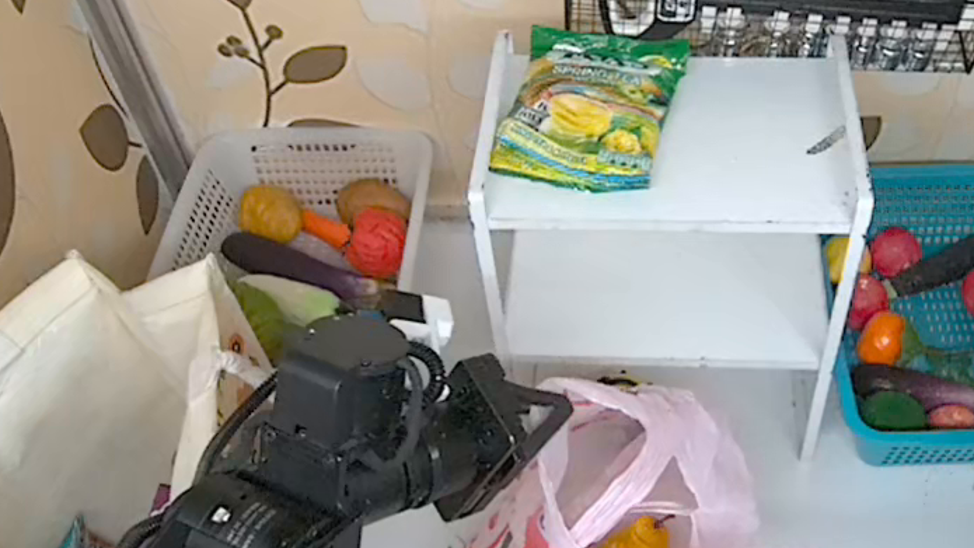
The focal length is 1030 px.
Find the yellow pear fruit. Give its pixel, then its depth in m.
(645, 545), 0.880 m
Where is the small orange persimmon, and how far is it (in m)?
(880, 338), 1.045 m
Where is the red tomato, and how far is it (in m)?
(377, 240), 1.091 m
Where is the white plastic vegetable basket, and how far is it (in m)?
(201, 219), 1.115 m
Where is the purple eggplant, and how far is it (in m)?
(252, 254), 1.136 m
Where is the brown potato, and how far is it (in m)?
(278, 216), 1.140 m
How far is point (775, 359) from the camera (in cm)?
89.5
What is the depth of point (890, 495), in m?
0.985
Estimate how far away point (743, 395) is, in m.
1.054
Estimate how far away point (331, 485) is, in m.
0.531
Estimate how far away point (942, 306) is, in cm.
113.8
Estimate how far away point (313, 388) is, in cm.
52.0
